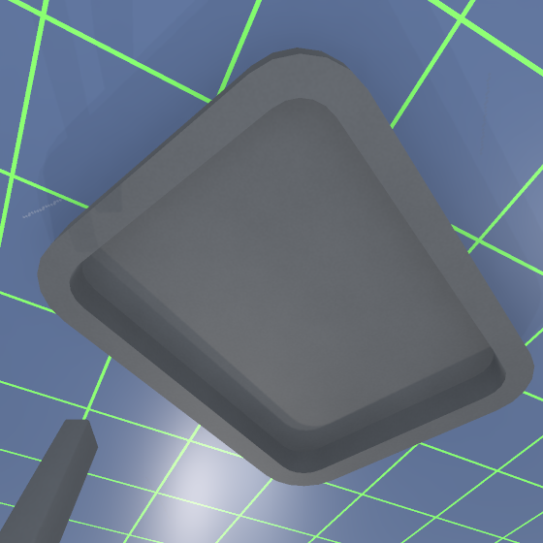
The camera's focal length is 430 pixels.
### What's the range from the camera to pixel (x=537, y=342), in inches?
5.3

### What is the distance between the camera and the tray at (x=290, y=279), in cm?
12.0

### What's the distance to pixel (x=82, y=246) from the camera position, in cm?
10.5

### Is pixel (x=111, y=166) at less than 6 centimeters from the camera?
No

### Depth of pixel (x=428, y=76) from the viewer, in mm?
95

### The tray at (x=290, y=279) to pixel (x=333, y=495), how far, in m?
0.112

